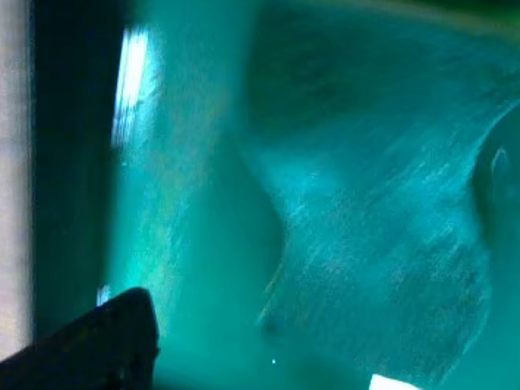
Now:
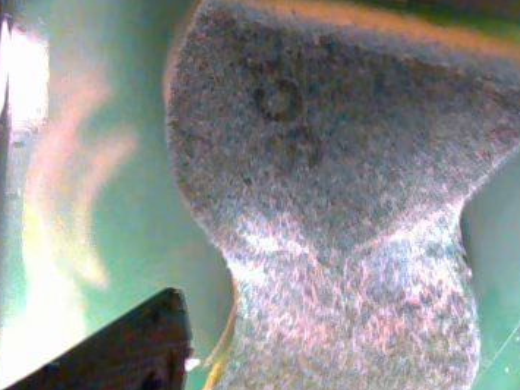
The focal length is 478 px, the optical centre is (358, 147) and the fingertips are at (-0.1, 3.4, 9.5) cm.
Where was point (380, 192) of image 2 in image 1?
[393, 142]
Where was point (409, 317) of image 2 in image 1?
[423, 261]
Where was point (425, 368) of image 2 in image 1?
[438, 309]
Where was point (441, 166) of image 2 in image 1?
[446, 122]
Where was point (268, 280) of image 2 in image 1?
[304, 220]
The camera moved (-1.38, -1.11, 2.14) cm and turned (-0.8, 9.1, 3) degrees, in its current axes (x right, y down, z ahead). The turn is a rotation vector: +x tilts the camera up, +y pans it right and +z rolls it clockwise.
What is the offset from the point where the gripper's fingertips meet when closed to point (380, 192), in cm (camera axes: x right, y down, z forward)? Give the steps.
Match in image 1: (393, 142)
Lens distortion: small
With the camera's turn undone = (393, 142) rotated by (0.8, -9.1, -3) degrees = (316, 135)
Parallax in x = 316 − 380 = -64 px
Pixels from centre = 316 − 358 = -42 px
Depth = (focal length × move right − pixels from centre × move ahead) ÷ parallax = (478 × (-1.38) − (-42) × 2.14) ÷ (-64) = (-659.64 − (-89.88)) ÷ (-64) = -569.76 ÷ (-64) = 8.9 cm
Right of the camera = (x − centre x) × depth ÷ focal length = (380 − 358) × 8.9 ÷ 478 = 0.4 cm
Down from the camera = (y − centre y) × depth ÷ focal length = (192 − 147) × 8.9 ÷ 478 = 0.8 cm
Offset = (right, down, depth) − fingertips = (0.4, 0.8, 8.9) − (-0.1, 3.4, 9.5) = (0.5, -2.6, -0.6) cm
Between the fingers? no
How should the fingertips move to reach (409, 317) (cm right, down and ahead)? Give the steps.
Match in image 1: (423, 261)
Lens distortion: small
With the camera's turn undone = (423, 261) rotated by (0.8, -9.1, -3) degrees = (352, 251)
Parallax in y = 251 − 317 = -66 px
Pixels from centre = 251 − 147 = 104 px
Depth = (focal length × move down − pixels from centre × move ahead) ÷ parallax = (478 × (-1.11) − 104 × 2.14) ÷ (-66) = (-530.58 − 222.56) ÷ (-66) = -753.14 ÷ (-66) = 11.4 cm
Right of the camera = (x − centre x) × depth ÷ focal length = (409 − 358) × 11.4 ÷ 478 = 1.2 cm
Down from the camera = (y − centre y) × depth ÷ focal length = (317 − 147) × 11.4 ÷ 478 = 4.1 cm
Offset = (right, down, depth) − fingertips = (1.2, 4.1, 11.4) − (-0.1, 3.4, 9.5) = (1.3, 0.7, 1.9) cm
Between the fingers? maybe
